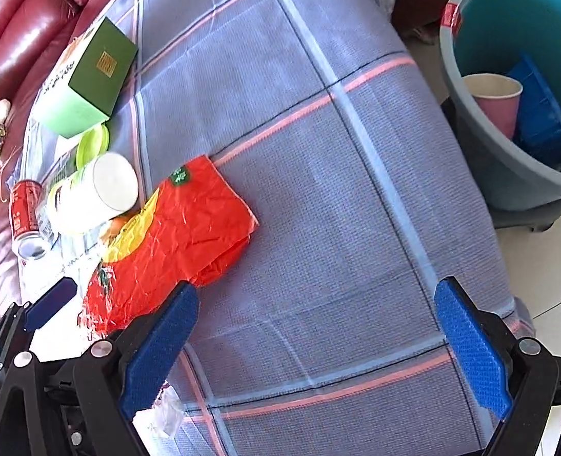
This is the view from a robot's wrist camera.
Estimate depth: the point at x=250, y=439. No need to be exact. Reply in plain English.
The camera is 18 cm from the point at x=250, y=439.

How far apart are the point at x=316, y=155 and the point at x=147, y=254 in real space, point to point? No need to be exact. Reply in plain English.
My estimate is 12 cm.

I'm wondering how far the point at x=250, y=439 is from the point at x=482, y=65. No need to be exact. Reply in plain English.
Best guess: 42 cm.

Depth reading at the point at x=263, y=278? No need to be exact. Reply in plain English.
The point at x=263, y=278 sits about 18 cm away.

